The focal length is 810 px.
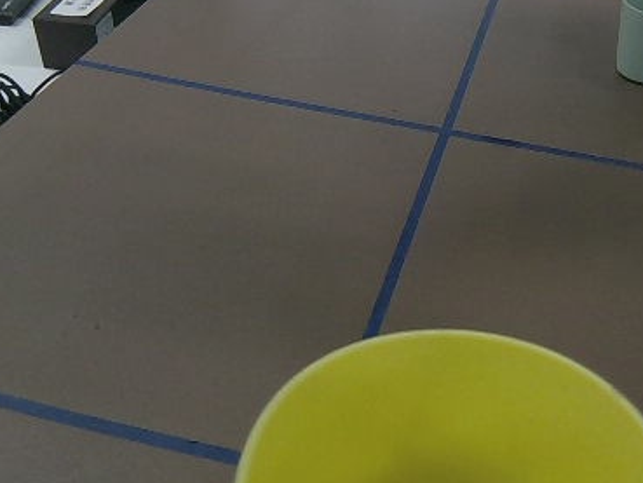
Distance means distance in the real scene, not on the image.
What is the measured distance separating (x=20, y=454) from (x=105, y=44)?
1.706 feet

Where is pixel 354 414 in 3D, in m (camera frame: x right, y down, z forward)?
(0.007, 0.035, 0.166)

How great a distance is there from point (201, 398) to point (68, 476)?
0.090m

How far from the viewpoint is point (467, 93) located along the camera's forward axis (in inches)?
32.54

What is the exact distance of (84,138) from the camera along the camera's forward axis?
762mm

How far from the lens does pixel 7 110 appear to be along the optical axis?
2.888 ft

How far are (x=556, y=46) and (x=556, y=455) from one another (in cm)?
81.7

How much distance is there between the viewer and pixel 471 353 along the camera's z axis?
0.546 ft

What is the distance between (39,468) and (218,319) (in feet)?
0.494

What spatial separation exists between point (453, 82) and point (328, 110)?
0.474ft

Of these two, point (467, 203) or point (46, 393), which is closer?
point (46, 393)

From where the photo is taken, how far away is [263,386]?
1.788ft

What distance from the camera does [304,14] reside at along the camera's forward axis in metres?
0.957

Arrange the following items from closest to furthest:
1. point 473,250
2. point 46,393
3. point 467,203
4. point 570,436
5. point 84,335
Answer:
point 570,436, point 46,393, point 84,335, point 473,250, point 467,203

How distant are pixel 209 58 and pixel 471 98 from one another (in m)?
0.284

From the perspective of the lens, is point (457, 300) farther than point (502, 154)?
No

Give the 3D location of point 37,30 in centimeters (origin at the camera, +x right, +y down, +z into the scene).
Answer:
(-35.0, -26.1, 102.3)

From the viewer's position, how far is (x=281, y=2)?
3.218 feet

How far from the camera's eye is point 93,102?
80.8 centimetres

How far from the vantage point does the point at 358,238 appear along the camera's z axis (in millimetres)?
656

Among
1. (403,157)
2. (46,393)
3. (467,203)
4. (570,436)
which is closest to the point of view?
(570,436)

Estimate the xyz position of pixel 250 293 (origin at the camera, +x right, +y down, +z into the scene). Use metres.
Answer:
(-0.052, 0.039, 0.609)
